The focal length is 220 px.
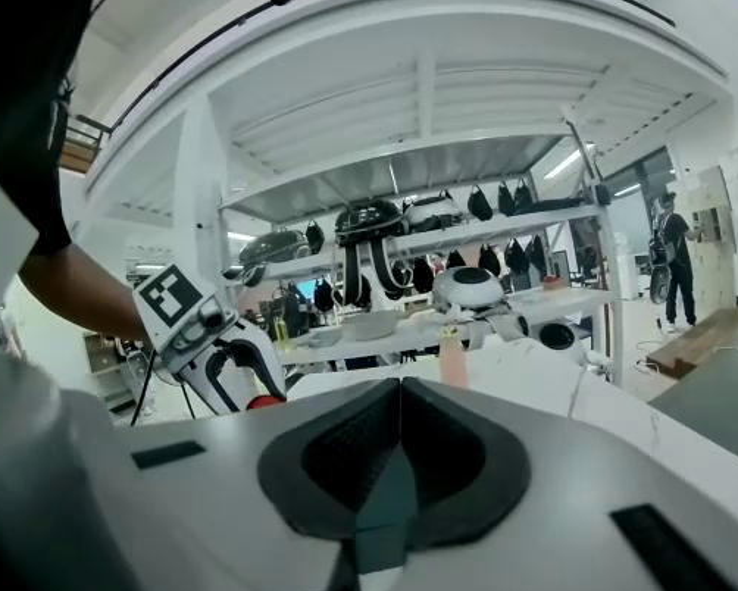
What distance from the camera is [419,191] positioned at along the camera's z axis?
53.94 inches

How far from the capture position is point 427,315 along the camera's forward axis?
1.186 meters

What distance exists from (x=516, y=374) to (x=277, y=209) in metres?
1.478

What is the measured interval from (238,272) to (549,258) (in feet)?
6.129

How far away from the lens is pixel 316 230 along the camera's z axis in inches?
61.68

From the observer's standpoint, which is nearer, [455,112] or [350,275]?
[350,275]

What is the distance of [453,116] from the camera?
1.806 m

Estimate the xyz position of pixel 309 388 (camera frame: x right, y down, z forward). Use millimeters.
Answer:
(-164, 252, 588)

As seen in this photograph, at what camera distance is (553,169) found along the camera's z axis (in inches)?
99.02

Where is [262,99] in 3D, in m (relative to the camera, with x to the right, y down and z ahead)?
(-0.893, -1.482, 1.308)

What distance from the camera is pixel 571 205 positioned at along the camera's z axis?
661mm

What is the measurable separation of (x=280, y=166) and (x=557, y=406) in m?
3.178

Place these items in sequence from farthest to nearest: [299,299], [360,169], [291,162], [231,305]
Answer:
[291,162] → [299,299] → [231,305] → [360,169]

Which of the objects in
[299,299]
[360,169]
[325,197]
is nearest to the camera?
[360,169]

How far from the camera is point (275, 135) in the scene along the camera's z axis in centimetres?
188.3

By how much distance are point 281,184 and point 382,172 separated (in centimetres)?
51.3

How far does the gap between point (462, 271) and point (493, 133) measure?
2.181 ft

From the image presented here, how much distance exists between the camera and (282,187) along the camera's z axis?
3.366ft

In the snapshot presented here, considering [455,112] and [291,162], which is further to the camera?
[291,162]

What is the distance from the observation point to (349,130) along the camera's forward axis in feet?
6.484

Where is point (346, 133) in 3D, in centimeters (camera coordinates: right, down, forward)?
(-29.2, -170.0, 201.9)

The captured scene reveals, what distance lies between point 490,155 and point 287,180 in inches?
40.80

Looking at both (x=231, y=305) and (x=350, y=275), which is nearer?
(x=350, y=275)
